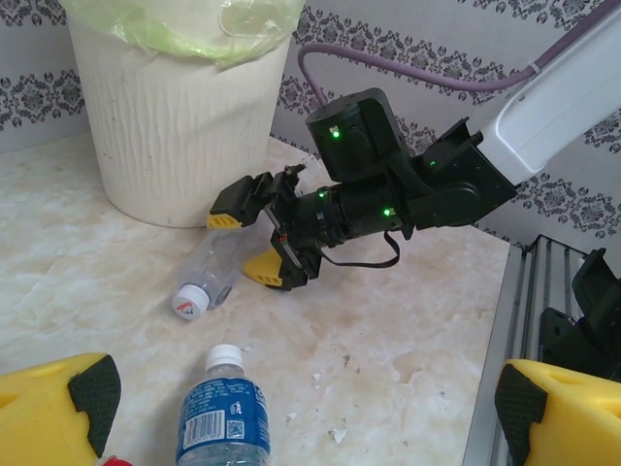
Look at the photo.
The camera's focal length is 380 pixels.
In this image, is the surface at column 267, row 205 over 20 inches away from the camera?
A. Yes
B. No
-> B
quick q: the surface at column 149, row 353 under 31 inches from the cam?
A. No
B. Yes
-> B
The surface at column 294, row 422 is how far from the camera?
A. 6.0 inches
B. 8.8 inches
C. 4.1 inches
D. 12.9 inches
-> D
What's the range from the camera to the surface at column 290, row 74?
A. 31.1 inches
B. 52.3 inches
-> A
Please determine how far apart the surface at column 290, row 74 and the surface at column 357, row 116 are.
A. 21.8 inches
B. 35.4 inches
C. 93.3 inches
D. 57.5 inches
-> A
